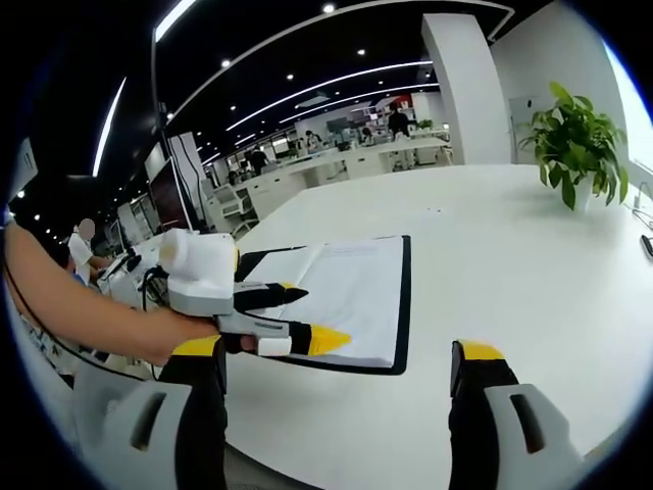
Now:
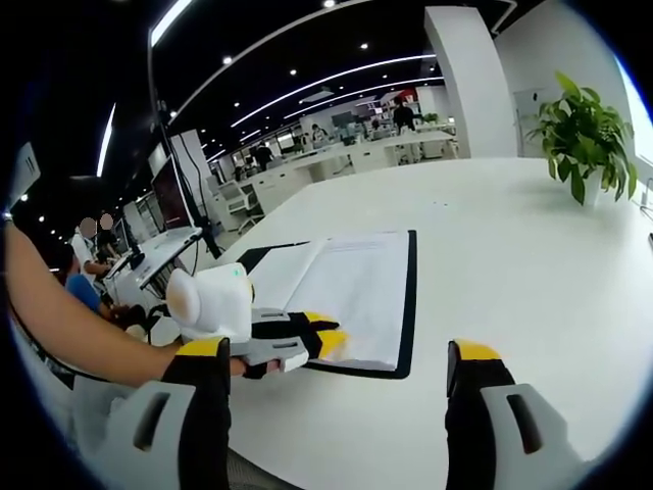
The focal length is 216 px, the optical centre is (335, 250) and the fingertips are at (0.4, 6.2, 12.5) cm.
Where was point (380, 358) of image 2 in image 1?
[377, 356]
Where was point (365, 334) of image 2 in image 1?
[362, 334]
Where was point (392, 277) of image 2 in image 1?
[387, 281]
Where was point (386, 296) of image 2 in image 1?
[381, 298]
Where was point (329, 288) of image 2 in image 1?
[325, 292]
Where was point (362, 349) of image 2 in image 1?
[359, 348]
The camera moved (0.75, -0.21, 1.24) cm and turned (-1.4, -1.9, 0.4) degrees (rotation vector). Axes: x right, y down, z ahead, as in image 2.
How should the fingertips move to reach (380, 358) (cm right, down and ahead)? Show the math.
In image 1: (377, 356)
Lens distortion: small
Corrected for the turn = (377, 356) rotated by (1.4, 1.9, -0.4) degrees = (385, 350)
Parallax in y = 350 - 358 = -8 px, too small to triangulate
Depth ≈ 21.5 cm
Right of the camera ≈ 5.0 cm
Down from the camera ≈ 12.1 cm
From the fingertips = (right, down, depth) - fingertips = (5.0, 12.1, 21.5) - (0.4, 6.2, 12.5) = (4.6, 5.9, 9.0) cm
Between the fingers? no
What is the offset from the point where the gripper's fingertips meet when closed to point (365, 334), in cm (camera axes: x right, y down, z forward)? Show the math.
In image 1: (362, 334)
Lens distortion: small
Corrected for the turn = (362, 334) rotated by (1.4, 1.9, -0.4) degrees = (370, 328)
Parallax in y = 328 - 334 = -6 px, too small to triangulate
Depth ≈ 24.8 cm
Right of the camera ≈ 3.7 cm
Down from the camera ≈ 10.3 cm
From the fingertips = (right, down, depth) - fingertips = (3.7, 10.3, 24.8) - (0.4, 6.2, 12.5) = (3.3, 4.1, 12.3) cm
Between the fingers? no
